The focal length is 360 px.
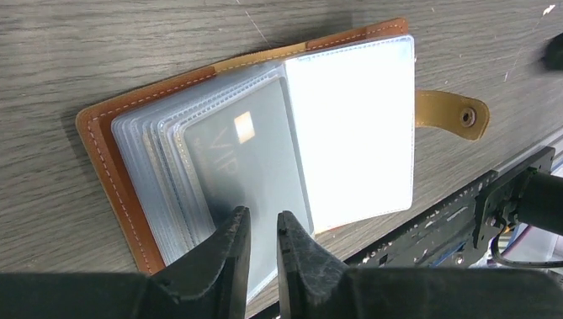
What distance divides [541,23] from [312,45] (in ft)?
1.052

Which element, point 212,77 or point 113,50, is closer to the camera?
point 113,50

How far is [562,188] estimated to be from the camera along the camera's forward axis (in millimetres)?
397

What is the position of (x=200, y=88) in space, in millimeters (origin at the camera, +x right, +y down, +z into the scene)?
(-31, -27, 140)

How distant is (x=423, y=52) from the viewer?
248mm

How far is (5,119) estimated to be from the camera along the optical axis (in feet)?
0.359

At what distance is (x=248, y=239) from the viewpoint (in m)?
0.141

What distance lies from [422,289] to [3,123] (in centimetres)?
12.7

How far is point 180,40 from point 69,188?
68 mm

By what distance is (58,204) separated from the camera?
125mm

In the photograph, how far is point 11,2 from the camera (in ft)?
0.340

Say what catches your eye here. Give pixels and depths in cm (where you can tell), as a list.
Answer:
- open card holder [102, 140]: 12.1 cm
- grey credit card [246, 166]: 14.8 cm
- table [36, 35]: 10.9 cm
- clear sleeve [356, 119]

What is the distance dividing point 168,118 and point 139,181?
2.5 cm

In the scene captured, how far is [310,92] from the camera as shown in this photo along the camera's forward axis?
0.530 ft

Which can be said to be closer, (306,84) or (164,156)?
(164,156)

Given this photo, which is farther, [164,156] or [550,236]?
[550,236]

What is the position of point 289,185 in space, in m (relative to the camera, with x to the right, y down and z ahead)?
(0.003, 0.012, 0.171)

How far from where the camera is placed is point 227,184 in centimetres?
14.1
